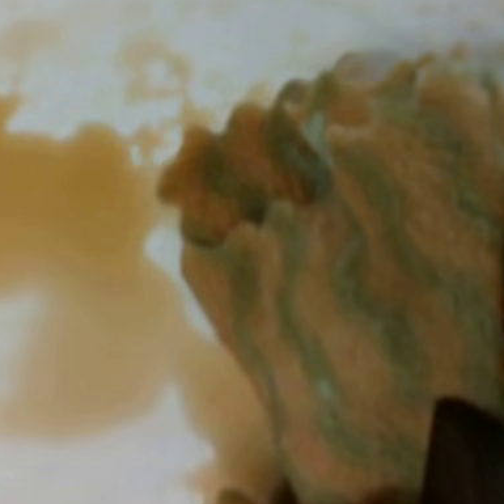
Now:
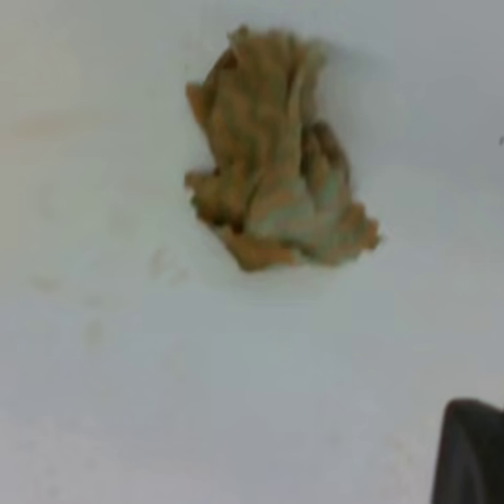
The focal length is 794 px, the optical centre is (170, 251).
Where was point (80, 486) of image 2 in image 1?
out of view
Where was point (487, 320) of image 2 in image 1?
out of view
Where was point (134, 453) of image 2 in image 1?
out of view
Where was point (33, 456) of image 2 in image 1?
out of view
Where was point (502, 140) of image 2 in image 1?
out of view
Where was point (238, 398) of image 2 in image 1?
out of view
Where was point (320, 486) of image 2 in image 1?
out of view
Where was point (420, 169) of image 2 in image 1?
out of view
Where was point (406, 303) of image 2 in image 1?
out of view
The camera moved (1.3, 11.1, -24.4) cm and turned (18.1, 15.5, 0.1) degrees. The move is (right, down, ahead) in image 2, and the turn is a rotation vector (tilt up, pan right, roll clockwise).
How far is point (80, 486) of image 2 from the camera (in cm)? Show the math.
Match in image 1: out of view, so can't triangulate
Depth by eye ≈ 33.1 cm
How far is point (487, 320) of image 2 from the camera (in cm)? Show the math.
Match in image 1: out of view, so can't triangulate
Depth by eye ≈ 36.1 cm
